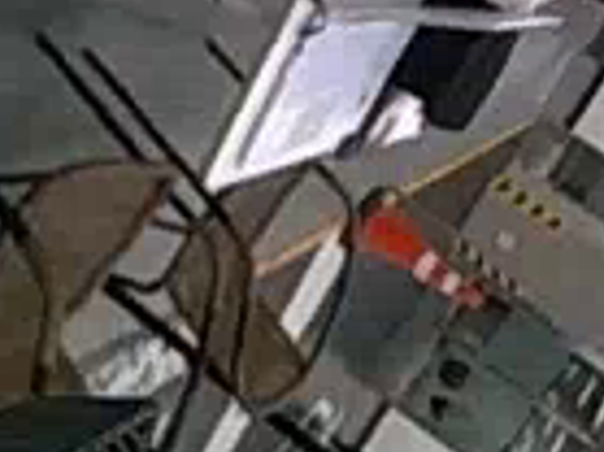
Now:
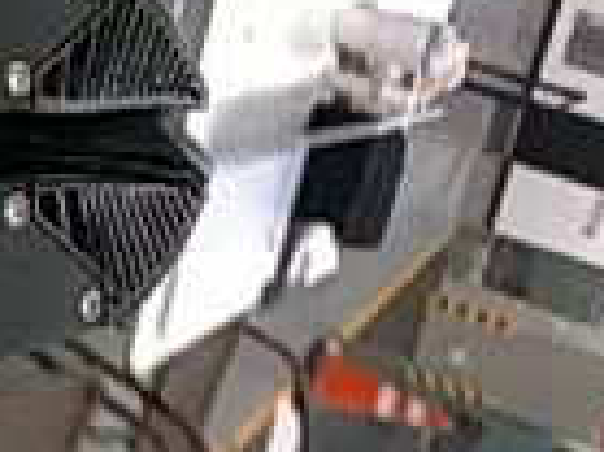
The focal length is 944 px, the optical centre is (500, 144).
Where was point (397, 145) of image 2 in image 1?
[507, 42]
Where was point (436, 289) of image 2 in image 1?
[502, 171]
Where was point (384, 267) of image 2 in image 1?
[460, 144]
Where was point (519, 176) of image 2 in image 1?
out of view
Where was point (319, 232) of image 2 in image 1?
[408, 102]
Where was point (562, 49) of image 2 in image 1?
out of view
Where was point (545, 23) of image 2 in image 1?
out of view
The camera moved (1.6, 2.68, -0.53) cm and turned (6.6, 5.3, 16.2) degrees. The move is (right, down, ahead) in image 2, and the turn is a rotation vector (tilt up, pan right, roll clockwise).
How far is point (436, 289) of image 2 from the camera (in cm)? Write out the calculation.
Same point in image 1: (502, 171)
Lens distortion: small
Without the rotation = (502, 171) rotated by (-6.6, -5.3, -16.2) degrees = (438, 290)
Parallax in x = 438 - 436 = 2 px, too small to triangulate
Estimated depth ≈ 872.3 cm
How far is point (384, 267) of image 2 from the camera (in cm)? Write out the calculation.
Same point in image 1: (460, 144)
Lens distortion: small
Without the rotation = (460, 144) rotated by (-6.6, -5.3, -16.2) degrees = (389, 276)
Parallax in y = 276 - 267 = 9 px, too small to triangulate
Estimated depth ≈ 650.8 cm
